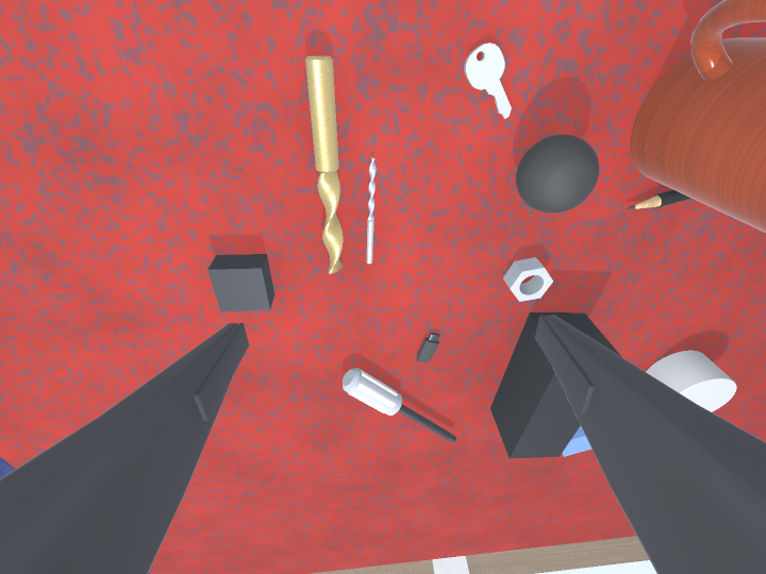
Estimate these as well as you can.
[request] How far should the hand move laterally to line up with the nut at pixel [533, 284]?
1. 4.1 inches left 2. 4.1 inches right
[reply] 2
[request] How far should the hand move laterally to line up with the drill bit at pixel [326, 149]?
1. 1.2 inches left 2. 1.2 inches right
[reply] 1
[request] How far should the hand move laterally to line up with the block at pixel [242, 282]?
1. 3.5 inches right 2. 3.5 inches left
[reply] 2
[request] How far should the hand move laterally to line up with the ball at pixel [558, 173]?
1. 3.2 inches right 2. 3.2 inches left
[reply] 1
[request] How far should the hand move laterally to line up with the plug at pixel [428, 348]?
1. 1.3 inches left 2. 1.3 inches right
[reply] 2
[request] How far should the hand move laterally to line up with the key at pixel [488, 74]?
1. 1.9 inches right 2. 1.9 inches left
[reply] 1
